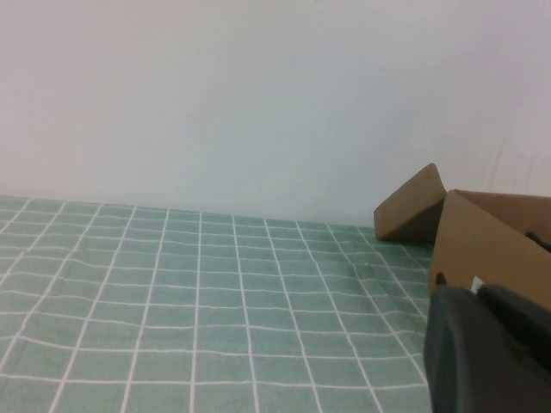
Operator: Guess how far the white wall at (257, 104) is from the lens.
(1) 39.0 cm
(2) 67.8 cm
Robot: 2
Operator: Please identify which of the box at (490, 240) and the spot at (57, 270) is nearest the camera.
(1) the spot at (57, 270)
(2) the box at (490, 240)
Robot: 2
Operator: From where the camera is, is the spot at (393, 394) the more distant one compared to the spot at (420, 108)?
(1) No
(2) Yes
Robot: 1
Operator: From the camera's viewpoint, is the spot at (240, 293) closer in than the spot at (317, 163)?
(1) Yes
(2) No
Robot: 1
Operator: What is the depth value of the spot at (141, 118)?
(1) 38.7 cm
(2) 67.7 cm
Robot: 2
